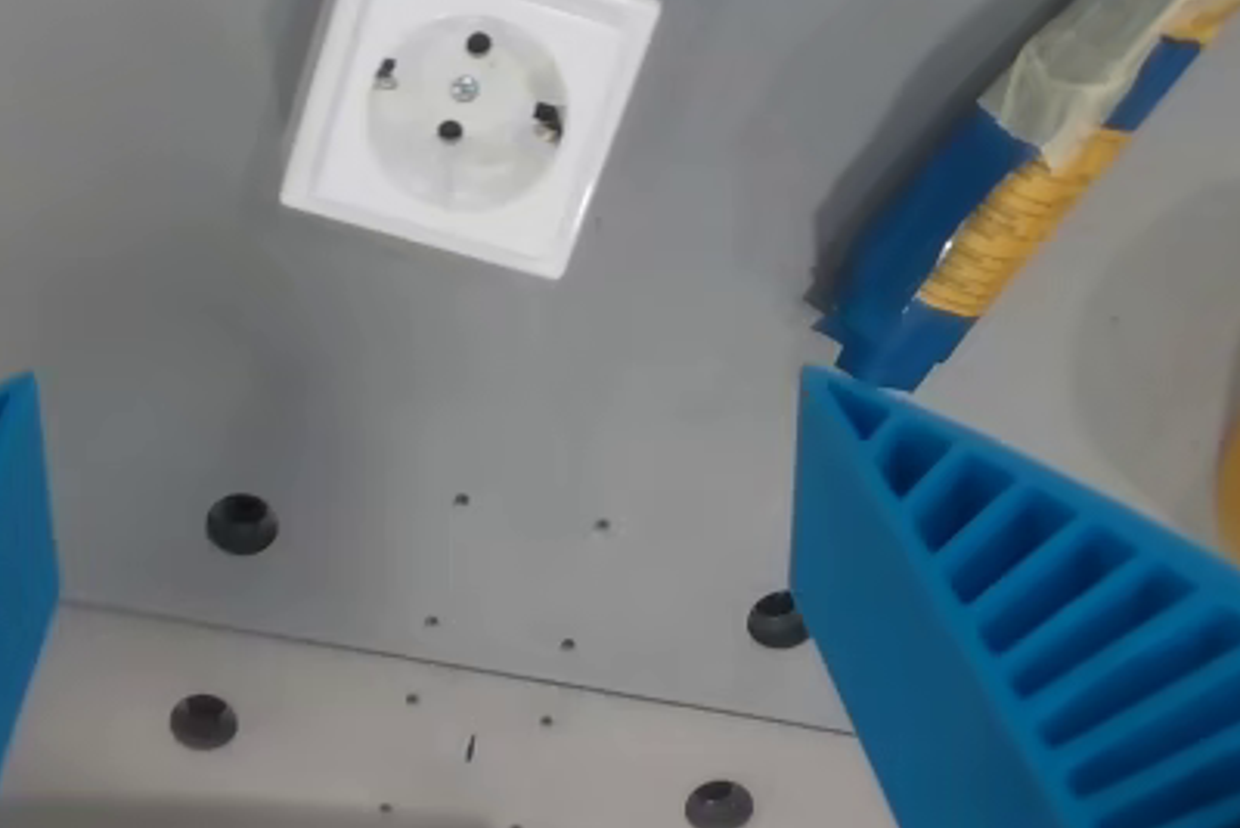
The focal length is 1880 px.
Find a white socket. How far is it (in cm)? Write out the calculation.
Position in the image: (485, 32)
Opposite edges: (320, 33), (617, 119)
Span in pixels = √((617 − 320)² + (119 − 33)²) = 309 px
True span ≈ 6.1 cm
Depth = focal length × true span / span in pixels = 1880 × 6.1 / 309 = 37.1 cm
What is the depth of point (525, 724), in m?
0.50
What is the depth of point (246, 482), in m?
0.46
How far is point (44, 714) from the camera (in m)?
0.49
